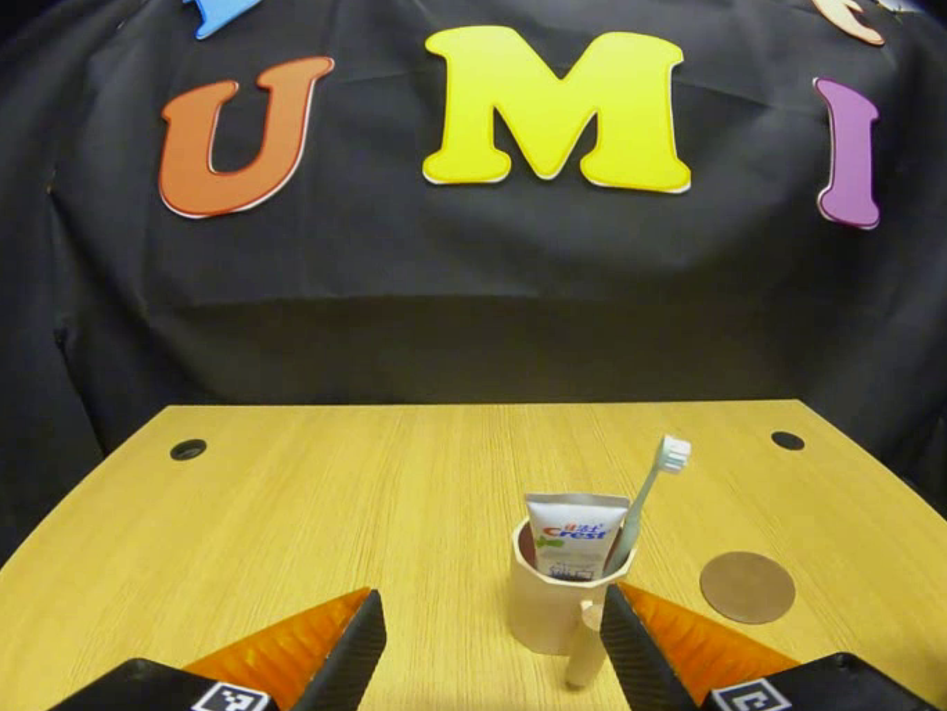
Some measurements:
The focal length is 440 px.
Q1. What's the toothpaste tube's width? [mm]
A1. 41 millimeters

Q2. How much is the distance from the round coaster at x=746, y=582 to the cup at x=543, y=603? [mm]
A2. 204 millimeters

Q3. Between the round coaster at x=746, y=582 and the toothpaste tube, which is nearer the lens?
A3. The toothpaste tube

